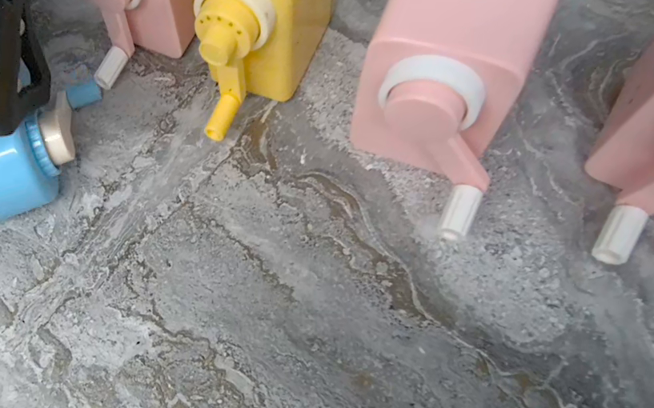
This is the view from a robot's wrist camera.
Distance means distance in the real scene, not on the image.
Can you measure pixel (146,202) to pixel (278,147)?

Approximately 3 in

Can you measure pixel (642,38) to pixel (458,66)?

Approximately 6 in

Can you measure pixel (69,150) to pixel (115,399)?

Approximately 5 in

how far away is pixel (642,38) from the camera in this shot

Approximately 13 in

